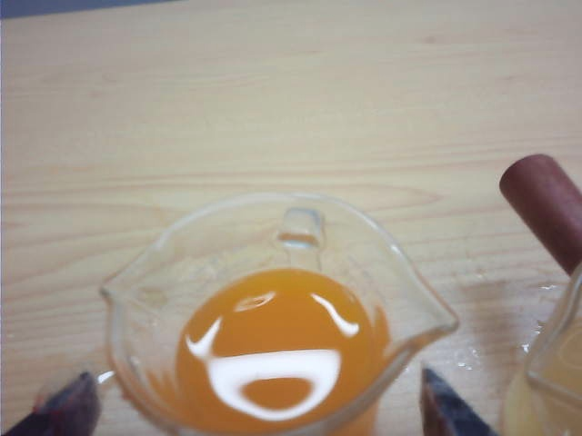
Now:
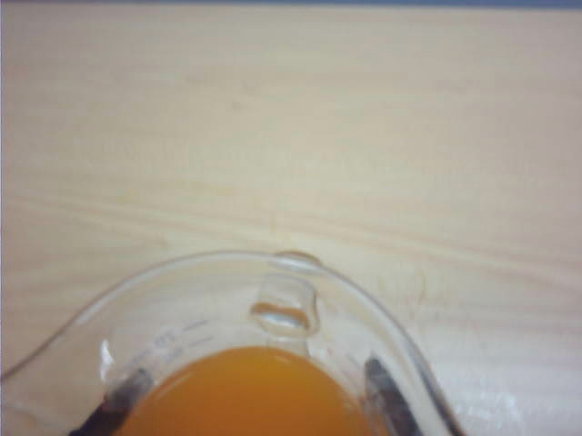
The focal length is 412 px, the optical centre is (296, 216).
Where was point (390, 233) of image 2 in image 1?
[249, 175]
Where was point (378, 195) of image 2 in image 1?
[239, 146]
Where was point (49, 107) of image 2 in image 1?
out of view
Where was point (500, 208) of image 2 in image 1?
[348, 138]
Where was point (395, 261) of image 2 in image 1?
[253, 197]
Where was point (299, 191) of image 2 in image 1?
[162, 155]
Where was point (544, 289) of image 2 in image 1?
[383, 193]
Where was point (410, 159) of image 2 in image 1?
[269, 112]
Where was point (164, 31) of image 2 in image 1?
[22, 38]
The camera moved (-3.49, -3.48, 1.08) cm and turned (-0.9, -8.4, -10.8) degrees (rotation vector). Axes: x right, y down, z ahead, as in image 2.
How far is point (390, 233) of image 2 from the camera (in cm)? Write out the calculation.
Match in image 1: (249, 175)
Lens distortion: small
With the camera's turn undone = (249, 175) rotated by (0.9, 8.4, 10.8) degrees = (318, 166)
Parallax in x = 318 - 390 = -72 px
Pixels from centre = 318 - 296 = 22 px
Depth = (focal length · move right - pixels from centre · move ahead) / parallax = (412 · (-3.49) - 22 · 1.08) / (-72) = (-1437.88 - 23.76) / (-72) = -1461.64 / (-72) = 20.3 cm
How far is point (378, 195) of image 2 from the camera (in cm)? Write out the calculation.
Match in image 1: (239, 146)
Lens distortion: small
With the camera's turn undone = (239, 146) rotated by (0.9, 8.4, 10.8) degrees = (314, 136)
Parallax in x = 314 - 378 = -64 px
Pixels from centre = 314 - 296 = 18 px
Depth = (focal length · move right - pixels from centre · move ahead) / parallax = (412 · (-3.49) - 18 · 1.08) / (-64) = (-1437.88 - 19.44) / (-64) = -1457.32 / (-64) = 22.8 cm
